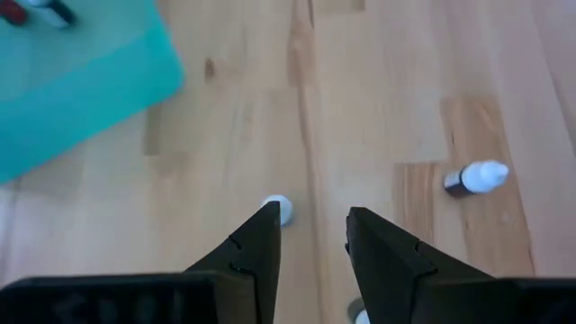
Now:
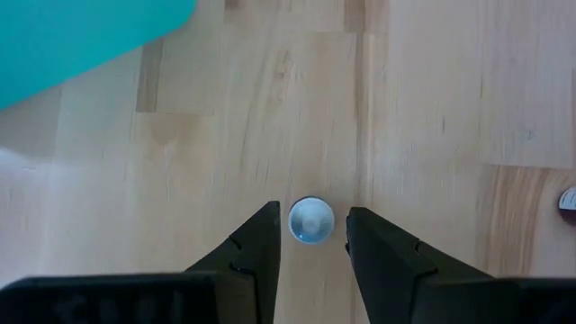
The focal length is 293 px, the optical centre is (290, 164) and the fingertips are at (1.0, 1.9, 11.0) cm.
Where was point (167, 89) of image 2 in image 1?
[167, 137]
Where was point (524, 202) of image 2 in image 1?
[423, 185]
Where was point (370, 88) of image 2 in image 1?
[311, 123]
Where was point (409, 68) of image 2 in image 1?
[335, 107]
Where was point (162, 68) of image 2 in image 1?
[162, 123]
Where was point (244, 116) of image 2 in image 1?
[225, 150]
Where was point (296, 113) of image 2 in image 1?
[262, 145]
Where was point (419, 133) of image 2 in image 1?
[348, 149]
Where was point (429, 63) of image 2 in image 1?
[349, 102]
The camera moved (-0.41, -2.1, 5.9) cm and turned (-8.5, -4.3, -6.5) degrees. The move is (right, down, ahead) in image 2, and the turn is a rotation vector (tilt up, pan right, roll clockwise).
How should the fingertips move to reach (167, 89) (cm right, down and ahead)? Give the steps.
Match in image 1: (167, 137)
Lens distortion: small
Corrected for the turn = (167, 137) rotated by (8.5, 4.3, 6.5) degrees = (195, 81)
Disparity in x = 195 - 167 = 28 px
Pixels from centre = 195 - 290 = -95 px
Depth = (focal length * move right - pixels from centre * move ahead) / disparity = (293 * (-0.41) - (-95) * 5.9) / 28 = (-120.13 - (-560.5)) / 28 = 440.37 / 28 = 15.7 cm
Right of the camera = (x - centre x) * depth / focal length = (167 - 290) * 15.7 / 293 = -6.6 cm
Down from the camera = (y - centre y) * depth / focal length = (89 - 164) * 15.7 / 293 = -4.0 cm
From the fingertips = (right, down, depth) - fingertips = (-6.6, -4.0, 15.7) - (1.0, 1.9, 11.0) = (-7.6, -5.9, 4.7) cm
Between the fingers? no
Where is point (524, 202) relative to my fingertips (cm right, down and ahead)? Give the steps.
Match in image 1: (423, 185)
Lens distortion: small
Corrected for the turn = (423, 185) rotated by (8.5, 4.3, 6.5) degrees = (449, 158)
Disparity in x = 449 - 524 = -75 px
Pixels from centre = 449 - 290 = 159 px
Depth = (focal length * move right - pixels from centre * move ahead) / disparity = (293 * (-0.41) - 159 * 5.9) / (-75) = (-120.13 - 938.1) / (-75) = -1058.23 / (-75) = 14.1 cm
Right of the camera = (x - centre x) * depth / focal length = (524 - 290) * 14.1 / 293 = 11.3 cm
Down from the camera = (y - centre y) * depth / focal length = (202 - 164) * 14.1 / 293 = 1.8 cm
From the fingertips = (right, down, depth) - fingertips = (11.3, 1.8, 14.1) - (1.0, 1.9, 11.0) = (10.3, -0.1, 3.1) cm
Between the fingers? no
